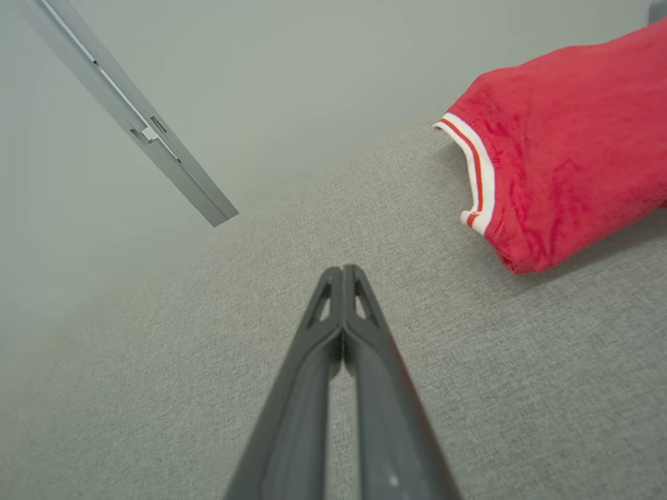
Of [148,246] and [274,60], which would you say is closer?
[274,60]

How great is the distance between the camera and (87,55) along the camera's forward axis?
0.574 metres

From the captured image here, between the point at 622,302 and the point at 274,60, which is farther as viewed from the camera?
the point at 274,60

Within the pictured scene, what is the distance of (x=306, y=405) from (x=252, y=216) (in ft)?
1.270

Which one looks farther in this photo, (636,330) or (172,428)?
(172,428)

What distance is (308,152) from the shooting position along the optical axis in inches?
28.76

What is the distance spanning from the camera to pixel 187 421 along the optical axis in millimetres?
229

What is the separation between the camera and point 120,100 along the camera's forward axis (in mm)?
624

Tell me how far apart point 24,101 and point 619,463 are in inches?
35.41

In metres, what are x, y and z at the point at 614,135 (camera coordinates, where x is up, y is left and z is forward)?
(0.060, -0.147, 0.177)

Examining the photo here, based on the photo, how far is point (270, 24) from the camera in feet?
1.921

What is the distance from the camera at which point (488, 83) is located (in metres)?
0.259

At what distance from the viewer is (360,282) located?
0.098 meters

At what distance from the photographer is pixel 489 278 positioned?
202 mm

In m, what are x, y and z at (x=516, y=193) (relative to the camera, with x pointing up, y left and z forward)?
(0.033, -0.106, 0.200)

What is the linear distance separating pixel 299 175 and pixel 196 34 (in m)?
0.318

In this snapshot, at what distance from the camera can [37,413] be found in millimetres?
328

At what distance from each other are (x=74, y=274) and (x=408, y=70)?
0.901 m

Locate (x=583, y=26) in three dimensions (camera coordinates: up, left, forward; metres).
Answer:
(0.435, -0.486, 0.648)

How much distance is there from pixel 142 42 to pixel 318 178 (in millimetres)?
443

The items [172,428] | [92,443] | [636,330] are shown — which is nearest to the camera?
[636,330]

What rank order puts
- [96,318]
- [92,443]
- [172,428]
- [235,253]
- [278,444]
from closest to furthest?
[278,444], [172,428], [92,443], [235,253], [96,318]

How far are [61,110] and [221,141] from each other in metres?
0.294
